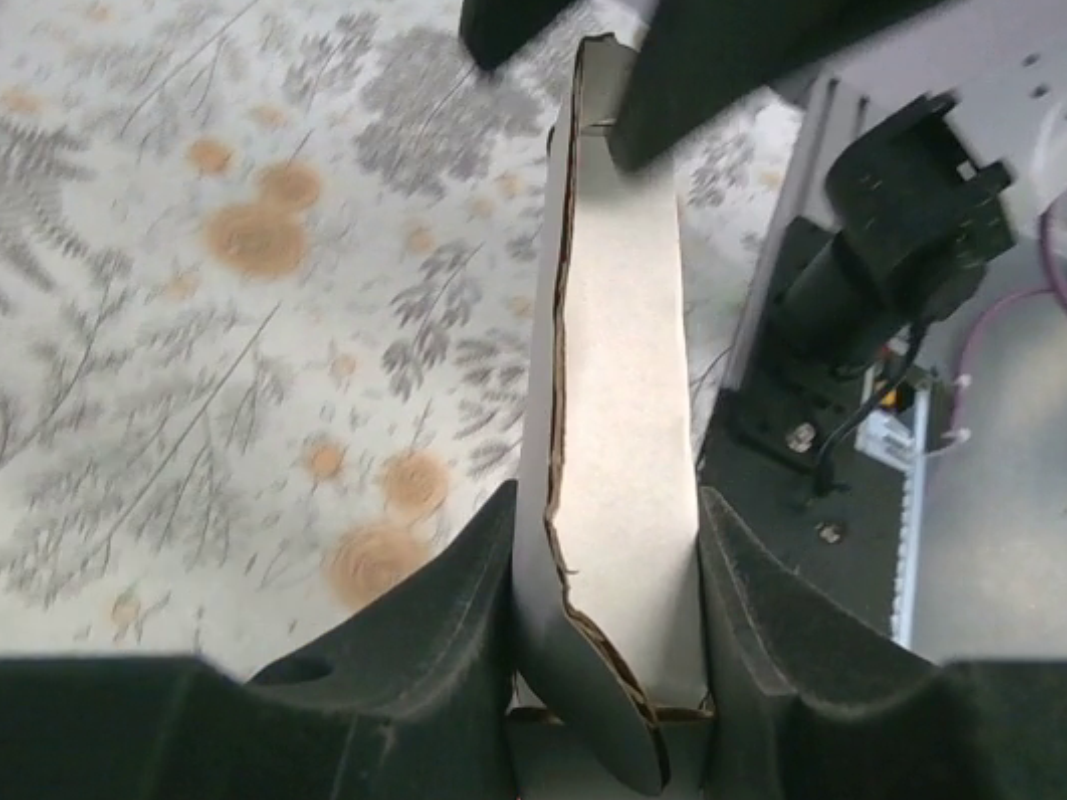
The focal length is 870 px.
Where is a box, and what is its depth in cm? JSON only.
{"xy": [609, 706], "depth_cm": 9.9}
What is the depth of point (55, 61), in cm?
41.3
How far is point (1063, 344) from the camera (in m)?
0.640
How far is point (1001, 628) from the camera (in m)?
0.454
